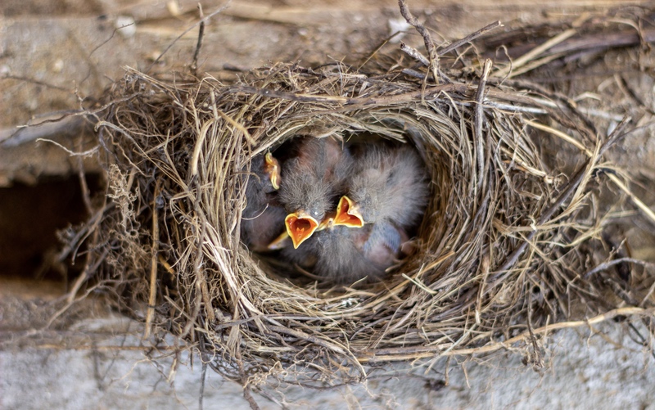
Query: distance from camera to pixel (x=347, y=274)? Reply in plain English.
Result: Around 27.1 centimetres.
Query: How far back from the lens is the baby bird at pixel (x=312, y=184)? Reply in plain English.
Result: Close to 25.9 centimetres.
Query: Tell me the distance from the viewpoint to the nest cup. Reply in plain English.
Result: Looks like 24.5 centimetres.
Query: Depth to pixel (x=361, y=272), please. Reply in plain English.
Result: 27.1 centimetres or so.
